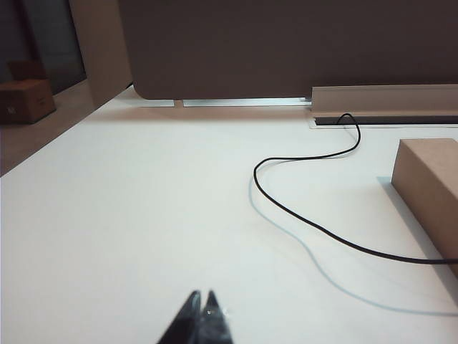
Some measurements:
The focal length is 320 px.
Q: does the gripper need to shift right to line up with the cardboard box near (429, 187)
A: yes
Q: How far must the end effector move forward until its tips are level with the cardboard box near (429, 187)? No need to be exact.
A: 9 inches
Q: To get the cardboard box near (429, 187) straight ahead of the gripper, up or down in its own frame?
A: down
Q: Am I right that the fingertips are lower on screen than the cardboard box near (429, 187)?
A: yes
